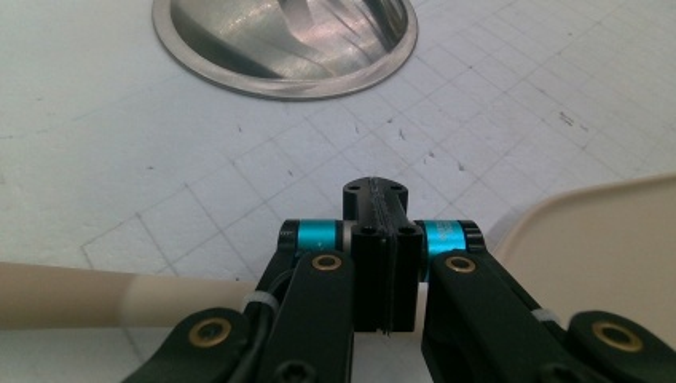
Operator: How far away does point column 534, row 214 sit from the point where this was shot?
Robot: ~14.4 centimeters.
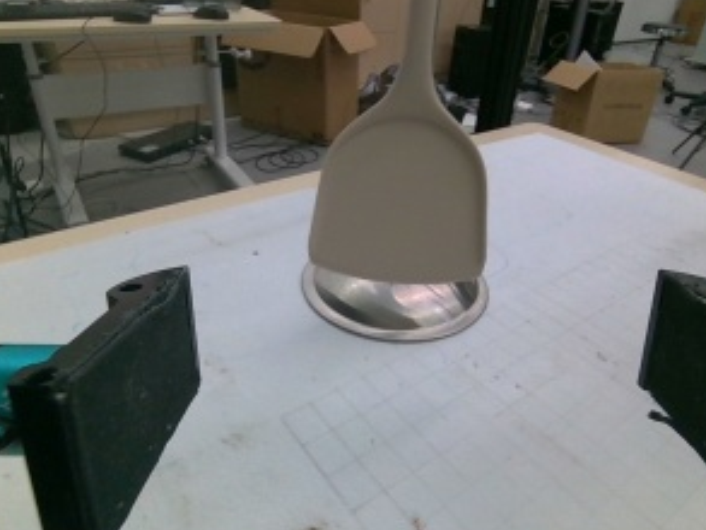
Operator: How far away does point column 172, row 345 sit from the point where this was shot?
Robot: ~8.7 centimeters.
